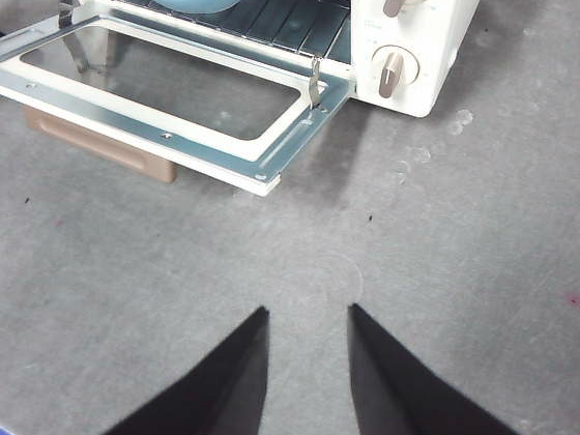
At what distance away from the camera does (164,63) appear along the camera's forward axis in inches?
18.96

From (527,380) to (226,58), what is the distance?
36.1 centimetres

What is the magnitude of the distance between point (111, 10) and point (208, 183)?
20.8cm

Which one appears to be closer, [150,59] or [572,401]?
[572,401]

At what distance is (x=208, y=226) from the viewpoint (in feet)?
1.292

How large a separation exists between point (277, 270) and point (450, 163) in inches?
6.89

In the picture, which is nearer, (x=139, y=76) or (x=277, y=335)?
(x=277, y=335)

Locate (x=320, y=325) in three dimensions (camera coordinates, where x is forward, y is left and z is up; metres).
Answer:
(0.347, -0.023, -0.080)

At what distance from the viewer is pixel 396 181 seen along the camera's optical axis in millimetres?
395

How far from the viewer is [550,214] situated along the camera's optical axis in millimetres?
367

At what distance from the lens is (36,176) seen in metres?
0.434

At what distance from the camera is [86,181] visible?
1.399 feet

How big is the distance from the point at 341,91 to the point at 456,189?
12.6 cm

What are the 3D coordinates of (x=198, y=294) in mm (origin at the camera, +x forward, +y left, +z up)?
(368, 71, -60)

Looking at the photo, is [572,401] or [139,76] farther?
[139,76]

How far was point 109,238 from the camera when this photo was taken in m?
0.398

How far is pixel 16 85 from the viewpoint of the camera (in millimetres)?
332
